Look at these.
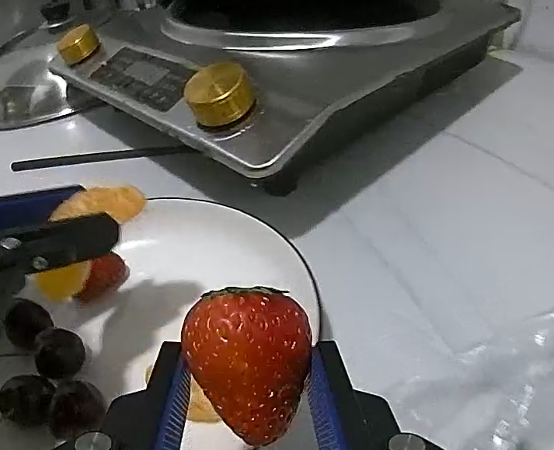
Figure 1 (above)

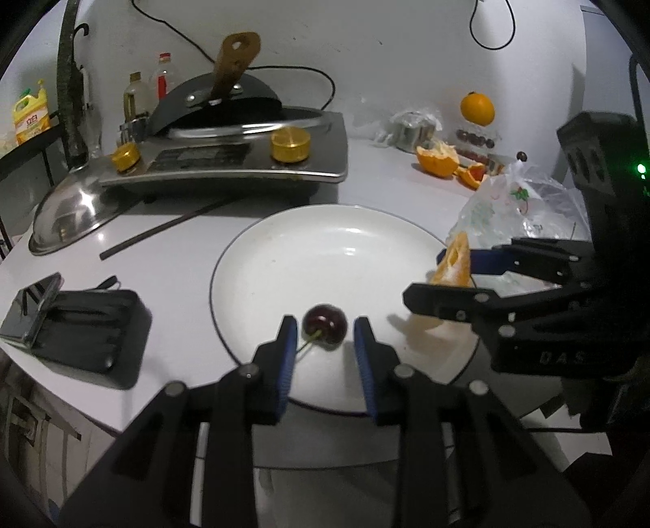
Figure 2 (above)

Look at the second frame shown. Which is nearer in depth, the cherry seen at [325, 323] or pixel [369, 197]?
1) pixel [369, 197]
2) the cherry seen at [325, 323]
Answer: 2)
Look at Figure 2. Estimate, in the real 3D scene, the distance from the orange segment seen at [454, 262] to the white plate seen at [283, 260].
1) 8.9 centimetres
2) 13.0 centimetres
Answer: 2)
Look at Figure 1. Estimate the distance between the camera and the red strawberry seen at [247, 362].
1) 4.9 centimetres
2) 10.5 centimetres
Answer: 2)
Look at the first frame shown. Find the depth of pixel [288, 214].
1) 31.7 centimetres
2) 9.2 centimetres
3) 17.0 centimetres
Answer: 1)
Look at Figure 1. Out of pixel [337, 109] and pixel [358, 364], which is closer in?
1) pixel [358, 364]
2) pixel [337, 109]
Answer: 1)
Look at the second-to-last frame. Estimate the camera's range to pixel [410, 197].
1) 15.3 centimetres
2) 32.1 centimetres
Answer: 2)
